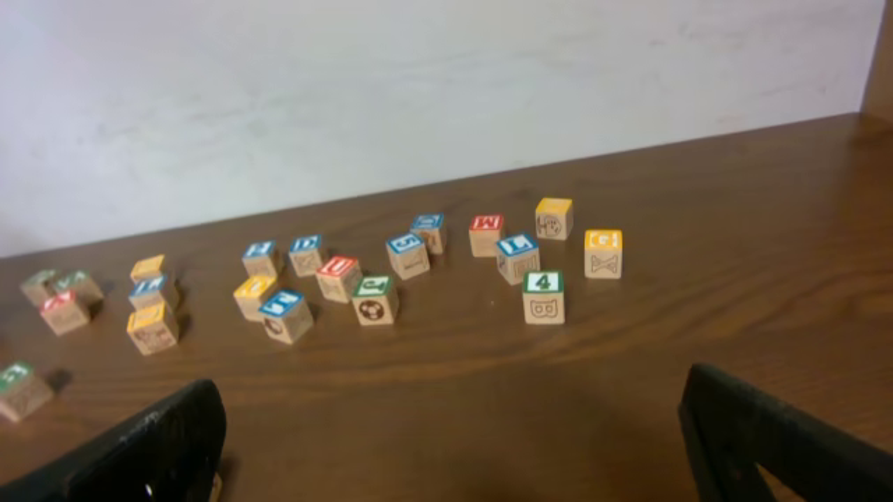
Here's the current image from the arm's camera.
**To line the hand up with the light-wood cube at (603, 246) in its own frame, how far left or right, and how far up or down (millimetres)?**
right by 132 millimetres, down by 82 millimetres

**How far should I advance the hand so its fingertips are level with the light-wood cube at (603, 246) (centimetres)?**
27.1 centimetres

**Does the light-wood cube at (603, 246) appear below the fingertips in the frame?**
no

